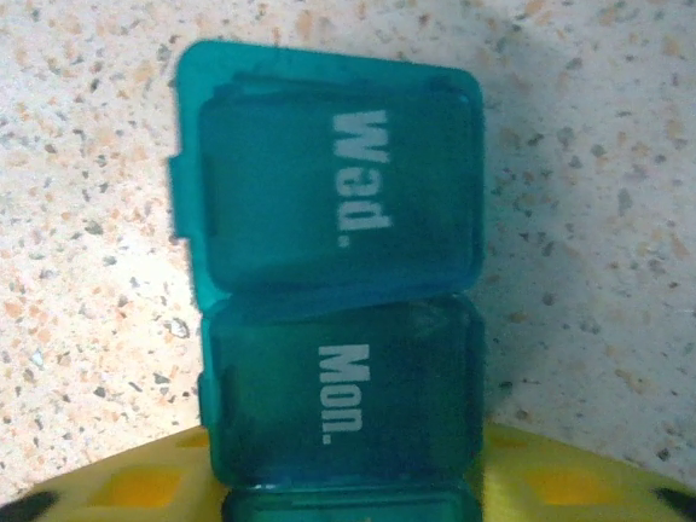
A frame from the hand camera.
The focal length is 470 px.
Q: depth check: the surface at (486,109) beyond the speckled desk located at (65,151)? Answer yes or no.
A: no
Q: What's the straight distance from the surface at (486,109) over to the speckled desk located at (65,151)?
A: ~92 mm
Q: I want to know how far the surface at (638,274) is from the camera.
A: ~83 mm
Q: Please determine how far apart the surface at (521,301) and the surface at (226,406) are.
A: ~55 mm
